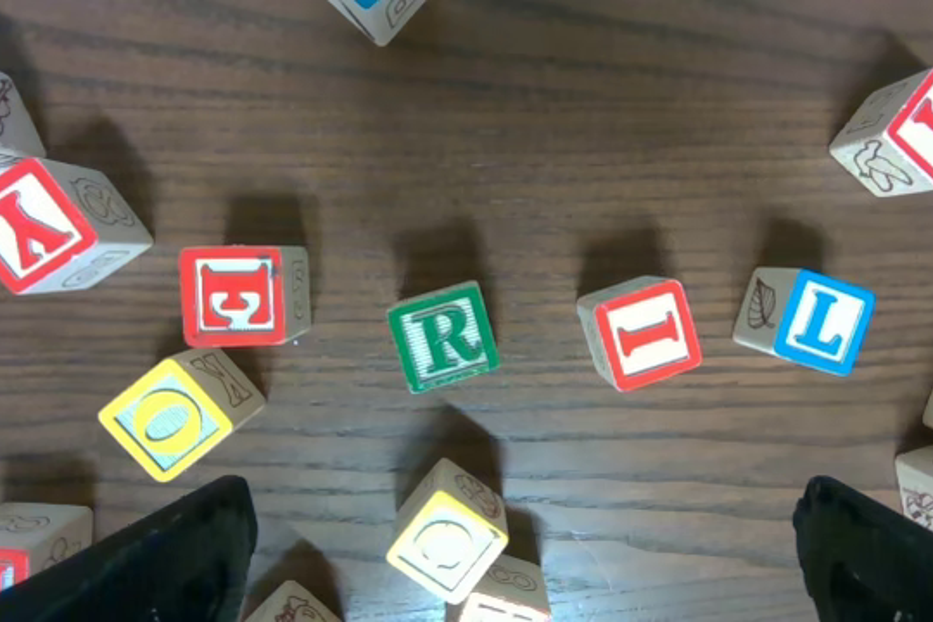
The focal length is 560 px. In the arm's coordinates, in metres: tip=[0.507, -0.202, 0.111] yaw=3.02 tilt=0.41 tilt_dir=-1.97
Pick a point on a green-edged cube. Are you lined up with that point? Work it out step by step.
Green-edged cube: at (444, 342)
Where the gripper would land: (480, 382)
Error right in the image ≈ -0.012 m
Error up in the image ≈ 0.019 m
Image right, in the arm's axes = (cos(yaw), sin(yaw)) = (cos(3.02), sin(3.02)) = (-0.993, 0.121)
Image up, in the arm's axes = (-sin(yaw), cos(yaw)) = (-0.121, -0.993)
Move = error right × image right + error up × image up = -0.012 × (-0.993, 0.121) + 0.019 × (-0.121, -0.993) = (0.010, -0.020) m
New position = tip + move = (0.507, -0.202) + (0.010, -0.020) = (0.517, -0.222) m
Distance to move = √(0.010² + (-0.020)²) = 0.022 m
Lined up (within 0.02 m)? 0.022 ≥ 0.02, so no
